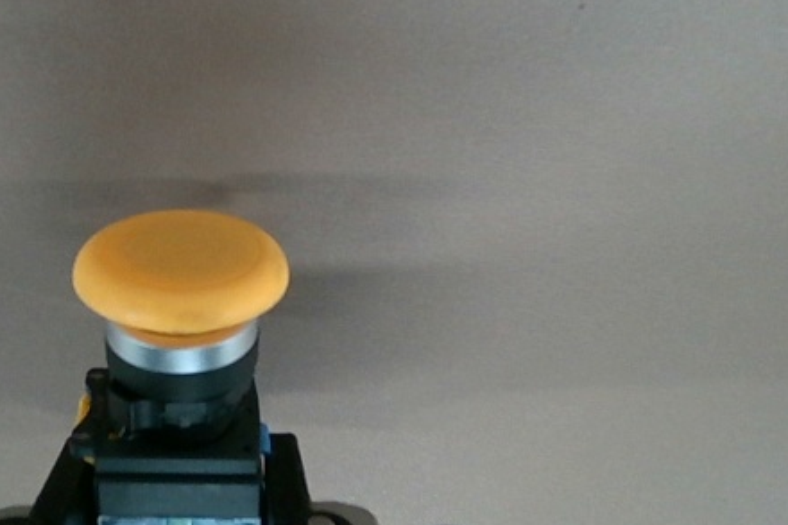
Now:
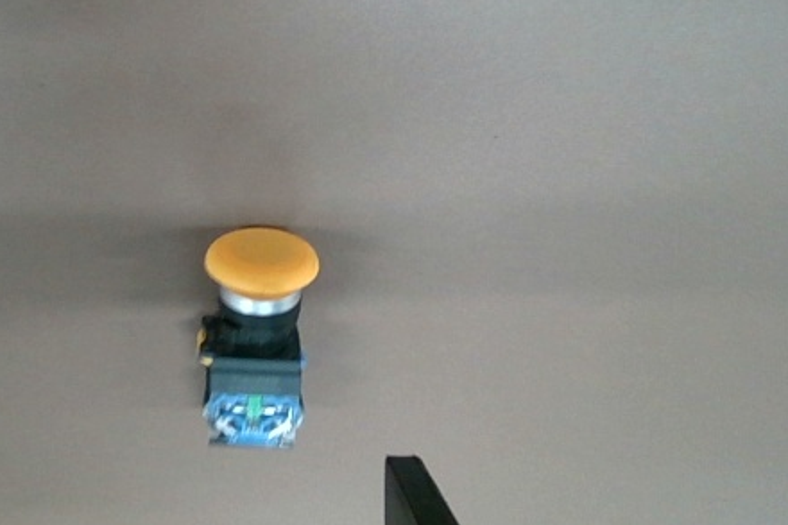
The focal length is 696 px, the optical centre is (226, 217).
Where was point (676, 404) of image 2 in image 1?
out of view
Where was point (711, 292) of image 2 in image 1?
out of view
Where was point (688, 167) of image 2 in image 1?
out of view
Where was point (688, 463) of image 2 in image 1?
out of view
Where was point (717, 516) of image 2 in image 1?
out of view
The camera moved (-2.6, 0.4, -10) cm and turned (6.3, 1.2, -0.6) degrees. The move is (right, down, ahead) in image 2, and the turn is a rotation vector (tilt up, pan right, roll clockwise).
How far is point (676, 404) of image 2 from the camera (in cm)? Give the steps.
Match in image 1: out of view, so can't triangulate
Depth by eye ≈ 28.9 cm
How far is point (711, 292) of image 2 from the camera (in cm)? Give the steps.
Match in image 1: out of view, so can't triangulate
Depth by eye ≈ 26.8 cm
